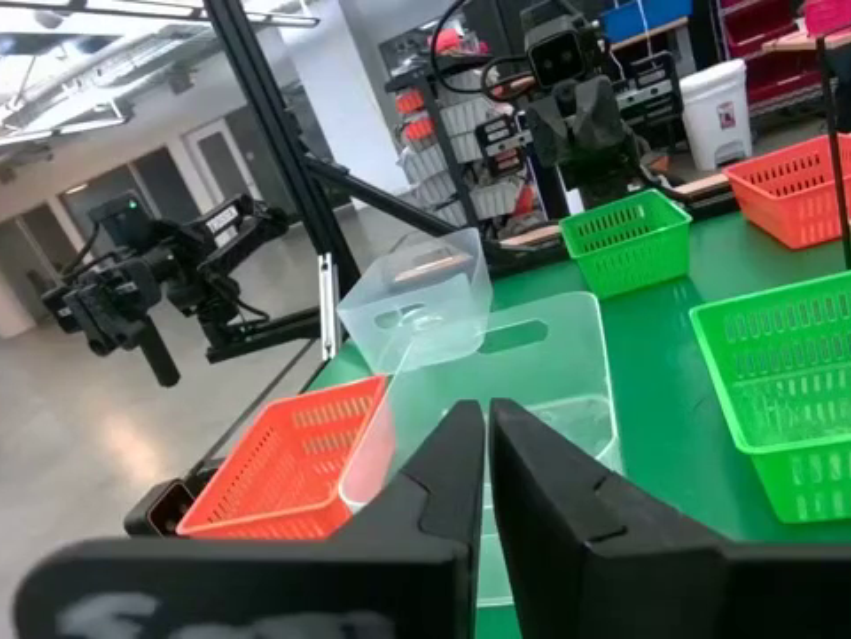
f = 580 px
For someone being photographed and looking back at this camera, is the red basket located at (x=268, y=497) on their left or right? right
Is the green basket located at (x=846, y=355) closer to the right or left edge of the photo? right
